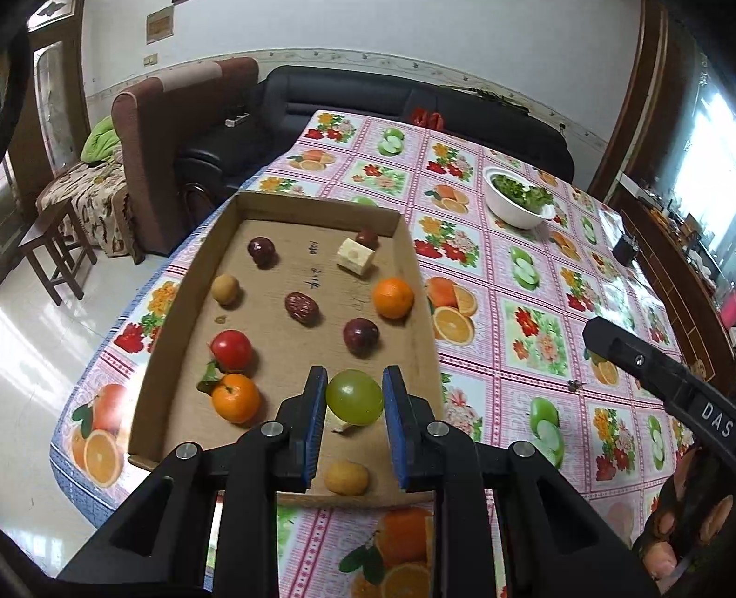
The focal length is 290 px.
> Which is closer to where the photo was taken from, the spot at (246, 404) or the spot at (164, 199)?
the spot at (246, 404)
> Kindly provide the distance between the spot at (246, 404) and the spot at (363, 244).
roughly 8.4 inches
> From the camera, how far is the spot at (248, 75)?
roughly 47.8 inches
